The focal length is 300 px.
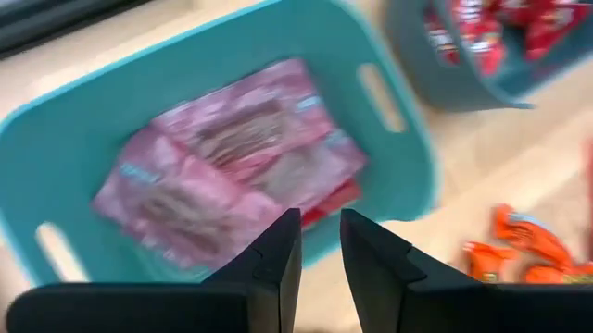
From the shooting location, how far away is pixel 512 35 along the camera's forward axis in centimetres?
27.3

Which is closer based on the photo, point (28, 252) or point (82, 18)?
point (28, 252)

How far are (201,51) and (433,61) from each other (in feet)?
0.517

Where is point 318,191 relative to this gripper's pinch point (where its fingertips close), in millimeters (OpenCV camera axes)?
(4, -3, 110)

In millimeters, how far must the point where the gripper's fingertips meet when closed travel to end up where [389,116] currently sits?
109

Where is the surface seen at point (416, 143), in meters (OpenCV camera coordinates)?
(0.069, -0.015, 0.176)

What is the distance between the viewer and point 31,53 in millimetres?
206

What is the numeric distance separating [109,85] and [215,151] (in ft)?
0.245

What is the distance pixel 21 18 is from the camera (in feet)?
0.634

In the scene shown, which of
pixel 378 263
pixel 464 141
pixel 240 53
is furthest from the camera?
pixel 464 141

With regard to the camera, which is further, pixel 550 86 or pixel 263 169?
pixel 550 86

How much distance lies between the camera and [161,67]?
15.9cm

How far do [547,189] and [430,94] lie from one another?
0.499 ft

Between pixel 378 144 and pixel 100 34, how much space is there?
8.45 inches

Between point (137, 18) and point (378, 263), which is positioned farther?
point (137, 18)

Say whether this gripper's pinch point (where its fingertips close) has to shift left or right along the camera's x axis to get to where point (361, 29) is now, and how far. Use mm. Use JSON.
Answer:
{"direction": "right", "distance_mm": 25}

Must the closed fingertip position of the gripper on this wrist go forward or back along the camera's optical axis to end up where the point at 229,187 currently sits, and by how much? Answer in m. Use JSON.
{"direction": "forward", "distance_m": 0.095}

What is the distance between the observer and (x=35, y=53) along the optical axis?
0.207 metres

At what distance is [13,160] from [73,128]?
1.22 inches

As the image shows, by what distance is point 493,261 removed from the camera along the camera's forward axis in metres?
0.242

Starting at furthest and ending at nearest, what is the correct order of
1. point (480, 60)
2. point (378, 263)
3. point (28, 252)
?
point (480, 60), point (28, 252), point (378, 263)

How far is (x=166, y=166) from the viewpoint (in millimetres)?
201

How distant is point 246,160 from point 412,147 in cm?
11.0

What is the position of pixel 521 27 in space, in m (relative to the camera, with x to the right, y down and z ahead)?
(0.202, -0.130, 0.269)

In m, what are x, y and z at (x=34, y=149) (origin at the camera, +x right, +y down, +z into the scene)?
(-0.132, -0.010, 0.148)

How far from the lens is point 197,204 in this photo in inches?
8.08

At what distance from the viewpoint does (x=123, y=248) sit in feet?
0.651
